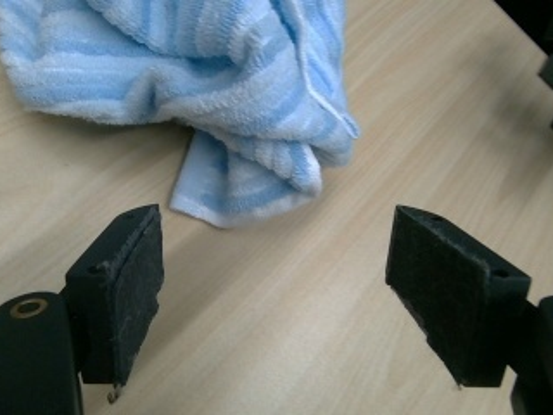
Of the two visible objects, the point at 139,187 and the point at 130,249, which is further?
the point at 139,187

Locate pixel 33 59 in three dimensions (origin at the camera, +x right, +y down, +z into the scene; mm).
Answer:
(-99, -60, 144)

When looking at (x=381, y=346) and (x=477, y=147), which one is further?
(x=477, y=147)

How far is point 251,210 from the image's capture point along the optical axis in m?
0.163

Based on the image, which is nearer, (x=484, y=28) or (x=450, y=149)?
(x=450, y=149)

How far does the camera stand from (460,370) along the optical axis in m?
0.076

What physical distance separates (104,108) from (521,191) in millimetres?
280

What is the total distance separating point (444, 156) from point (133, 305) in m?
0.239

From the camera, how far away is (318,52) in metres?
0.173

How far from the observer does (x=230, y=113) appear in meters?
0.142

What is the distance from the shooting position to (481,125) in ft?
0.961

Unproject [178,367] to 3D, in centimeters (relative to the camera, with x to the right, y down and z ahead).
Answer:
(-3.8, 6.2, 14.3)

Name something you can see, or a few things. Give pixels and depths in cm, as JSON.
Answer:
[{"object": "towel", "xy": [197, 78], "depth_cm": 15.0}]

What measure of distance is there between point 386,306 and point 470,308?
12.6 centimetres

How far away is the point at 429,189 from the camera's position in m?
0.242

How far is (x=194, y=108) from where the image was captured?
14.3cm

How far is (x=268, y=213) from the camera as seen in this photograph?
6.42 inches

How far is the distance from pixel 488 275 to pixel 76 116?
0.165 m
